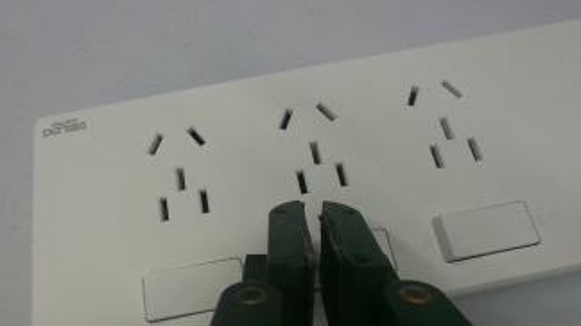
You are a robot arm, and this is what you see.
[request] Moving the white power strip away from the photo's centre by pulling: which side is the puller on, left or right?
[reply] right
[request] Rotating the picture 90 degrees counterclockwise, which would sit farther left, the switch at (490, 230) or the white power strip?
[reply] the white power strip
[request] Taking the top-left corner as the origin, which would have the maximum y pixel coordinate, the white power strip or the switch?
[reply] the switch
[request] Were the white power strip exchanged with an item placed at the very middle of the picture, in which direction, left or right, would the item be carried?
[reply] right
